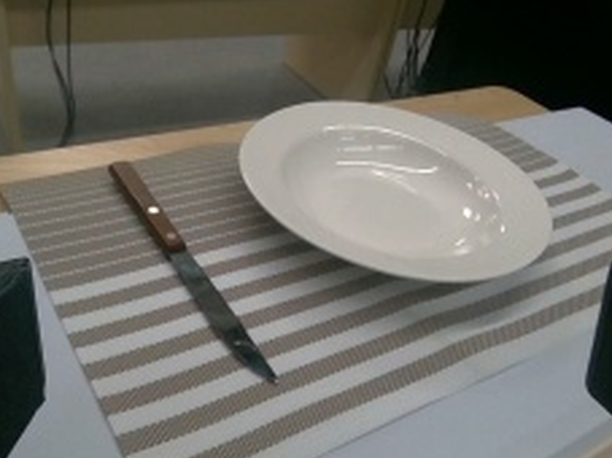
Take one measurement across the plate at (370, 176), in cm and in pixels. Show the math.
Physical size ~ 20.9 cm
Opposite edges: (244, 141), (546, 242)
Size in the image = sqrt((546 - 244)**2 + (242 - 141)**2) = 318 px
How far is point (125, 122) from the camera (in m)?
1.870
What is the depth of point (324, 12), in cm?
177.3
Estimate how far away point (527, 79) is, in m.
1.149
